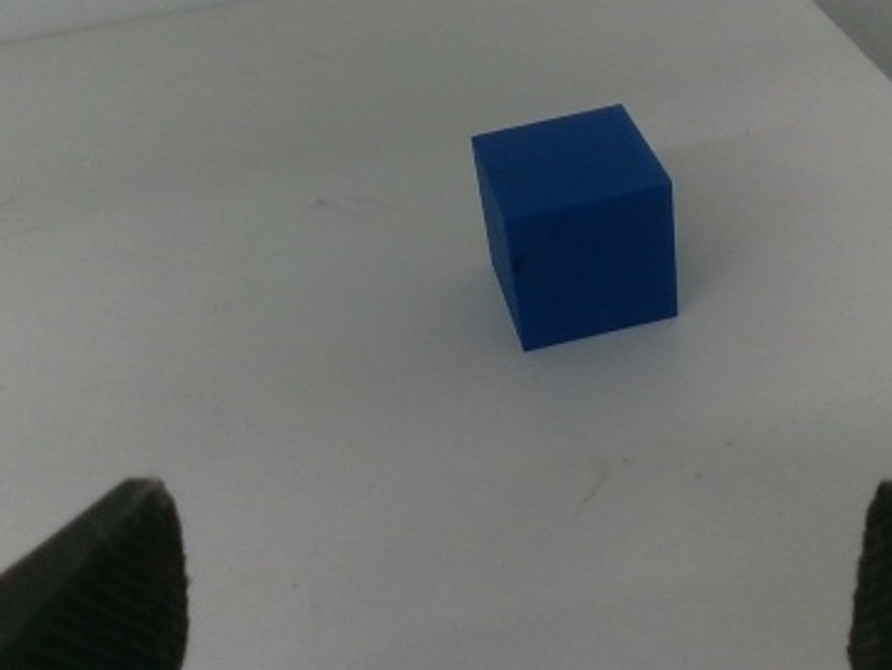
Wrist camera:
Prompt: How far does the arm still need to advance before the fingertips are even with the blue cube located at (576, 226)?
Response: ~8.1 in

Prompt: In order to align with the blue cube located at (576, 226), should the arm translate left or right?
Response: Right

